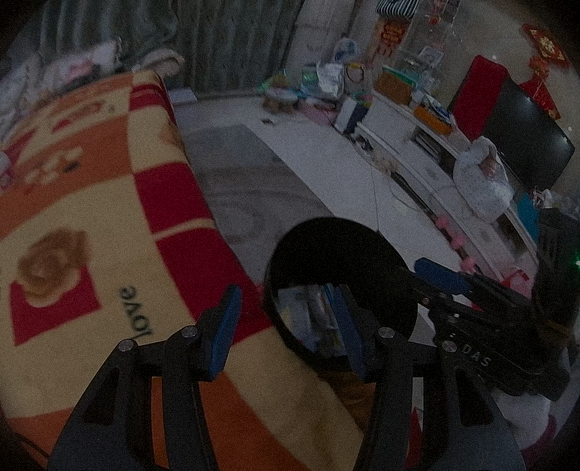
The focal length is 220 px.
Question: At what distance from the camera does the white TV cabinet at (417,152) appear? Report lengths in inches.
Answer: 49.2 in.

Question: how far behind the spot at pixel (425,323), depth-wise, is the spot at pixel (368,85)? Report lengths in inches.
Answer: 26.8 in.

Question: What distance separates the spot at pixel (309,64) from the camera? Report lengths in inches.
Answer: 61.3 in.

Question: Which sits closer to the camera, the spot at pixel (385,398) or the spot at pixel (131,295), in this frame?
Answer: The spot at pixel (385,398).

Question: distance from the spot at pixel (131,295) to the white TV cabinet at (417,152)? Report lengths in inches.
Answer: 63.7 in.

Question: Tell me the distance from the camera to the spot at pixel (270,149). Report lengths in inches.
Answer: 49.1 in.

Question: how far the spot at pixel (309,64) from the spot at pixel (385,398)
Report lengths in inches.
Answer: 86.6 in.

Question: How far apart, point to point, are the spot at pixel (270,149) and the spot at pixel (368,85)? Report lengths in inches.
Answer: 43.6 in.

